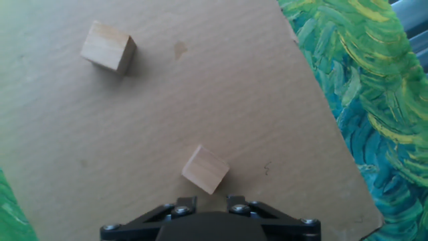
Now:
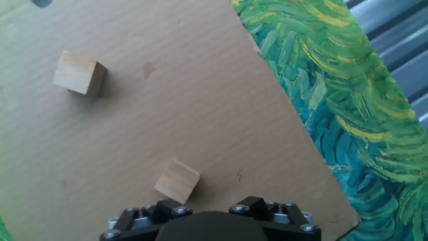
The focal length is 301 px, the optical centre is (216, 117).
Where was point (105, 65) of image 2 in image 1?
[135, 41]
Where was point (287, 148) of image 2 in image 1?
[317, 143]
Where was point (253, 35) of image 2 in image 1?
[291, 21]
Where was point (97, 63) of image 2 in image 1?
[129, 37]
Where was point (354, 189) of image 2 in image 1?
[380, 190]
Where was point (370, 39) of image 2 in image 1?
[408, 36]
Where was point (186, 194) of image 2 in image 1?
[215, 183]
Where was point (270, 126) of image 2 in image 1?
[301, 120]
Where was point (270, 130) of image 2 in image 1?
[301, 123]
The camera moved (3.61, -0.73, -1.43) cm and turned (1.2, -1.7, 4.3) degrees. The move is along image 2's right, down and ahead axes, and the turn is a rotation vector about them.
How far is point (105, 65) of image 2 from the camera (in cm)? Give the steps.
Same point in image 1: (135, 41)
Lens distortion: small
Without the rotation = (135, 41) rotated by (-1.2, 1.7, -4.3) degrees = (140, 54)
Shift in x = 140 - 105 = 35 px
Pixels from centre = 140 - 216 = -76 px
Depth = (focal length · move right - pixels from centre · move ahead) / shift = (301 · 3.61 - (-76) · (-1.43)) / 35 = (1086.61 - 108.68) / 35 = 977.93 / 35 = 27.9 cm
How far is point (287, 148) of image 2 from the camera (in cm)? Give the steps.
Same point in image 1: (317, 143)
Lens distortion: small
Without the rotation = (317, 143) rotated by (-1.2, 1.7, -4.3) degrees = (329, 142)
Shift in x = 329 - 287 = 42 px
Pixels from centre = 329 - 216 = 113 px
Depth = (focal length · move right - pixels from centre · move ahead) / shift = (301 · 3.61 - 113 · (-1.43)) / 42 = (1086.61 - (-161.59)) / 42 = 1248.2 / 42 = 29.7 cm
